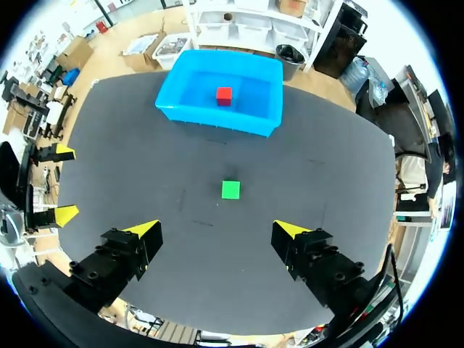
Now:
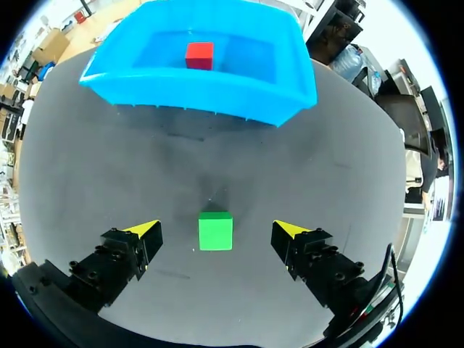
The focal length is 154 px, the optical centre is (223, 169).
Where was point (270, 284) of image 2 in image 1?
[263, 236]
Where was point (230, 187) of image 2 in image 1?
[239, 169]
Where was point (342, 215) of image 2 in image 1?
[315, 195]
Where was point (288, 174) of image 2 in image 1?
[272, 164]
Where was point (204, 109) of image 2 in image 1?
[226, 127]
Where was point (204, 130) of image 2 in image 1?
[227, 139]
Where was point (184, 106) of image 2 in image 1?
[216, 125]
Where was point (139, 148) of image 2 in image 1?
[189, 146]
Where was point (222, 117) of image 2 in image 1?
[236, 131]
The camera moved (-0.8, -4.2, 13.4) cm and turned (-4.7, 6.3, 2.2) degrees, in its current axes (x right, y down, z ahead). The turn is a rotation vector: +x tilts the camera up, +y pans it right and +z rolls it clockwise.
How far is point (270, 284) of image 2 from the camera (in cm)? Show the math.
Match in image 1: (263, 236)
Lens distortion: too large to triangulate
Depth by eye ≈ 14.6 cm
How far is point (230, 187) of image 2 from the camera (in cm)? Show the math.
Match in image 1: (239, 169)
Lens distortion: small
With the camera's turn undone = (239, 169) rotated by (4.7, -6.3, -2.2) degrees = (222, 156)
Parallax in y = 156 - 187 = -31 px
Pixels from centre = 156 - 169 = -13 px
Depth = (focal length * move down - pixels from centre * move ahead) / parallax = (154 * (-4.2) - (-13) * 13.4) / (-31) = (-646.8 - (-174.2)) / (-31) = -472.6 / (-31) = 15.2 cm
